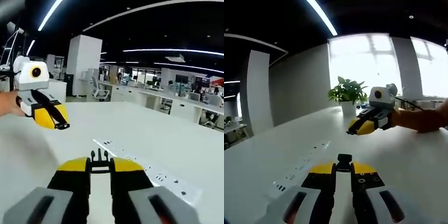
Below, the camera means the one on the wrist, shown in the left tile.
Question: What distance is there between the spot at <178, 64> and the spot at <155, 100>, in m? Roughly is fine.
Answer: 2.89 m

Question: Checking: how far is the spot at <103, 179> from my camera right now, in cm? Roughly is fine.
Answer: It's about 21 cm away.

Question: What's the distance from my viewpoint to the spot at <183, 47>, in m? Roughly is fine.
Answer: Roughly 3.70 m from the viewpoint.

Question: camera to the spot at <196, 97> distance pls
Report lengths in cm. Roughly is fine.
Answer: It's about 324 cm away.

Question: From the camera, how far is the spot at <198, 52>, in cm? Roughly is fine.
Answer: 349 cm.

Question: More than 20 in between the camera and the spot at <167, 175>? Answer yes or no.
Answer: No

